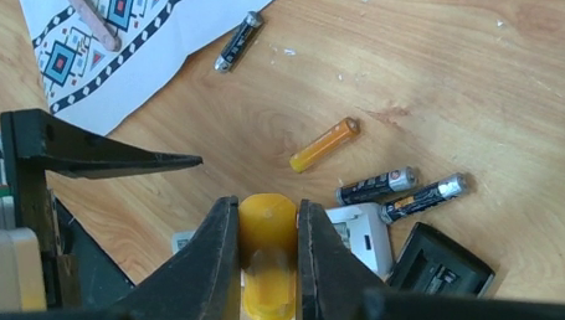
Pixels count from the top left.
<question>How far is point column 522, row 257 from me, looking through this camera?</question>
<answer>About 8.6 in.</answer>
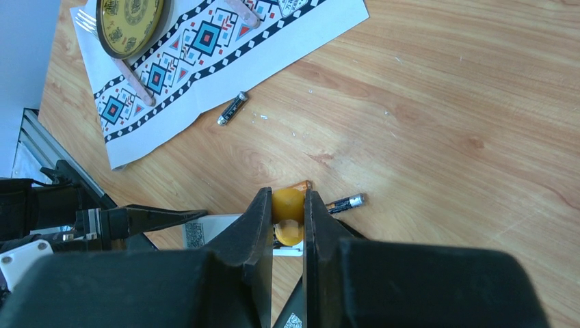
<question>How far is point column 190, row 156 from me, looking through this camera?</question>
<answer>About 13.3 in.</answer>
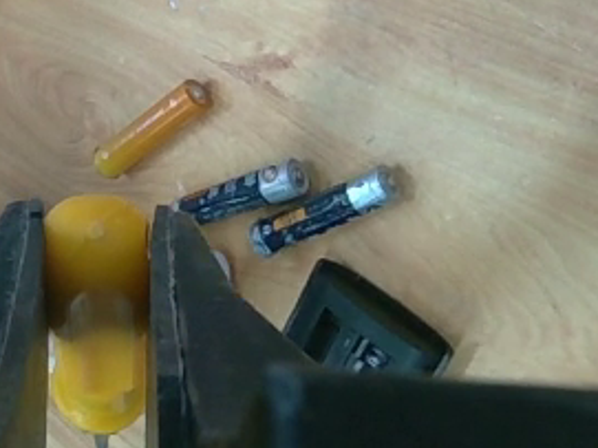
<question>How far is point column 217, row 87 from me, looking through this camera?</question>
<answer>About 10.5 in.</answer>
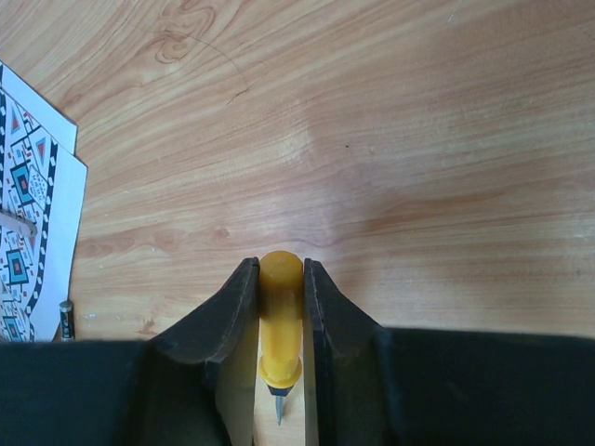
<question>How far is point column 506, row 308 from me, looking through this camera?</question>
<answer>About 5.6 in.</answer>
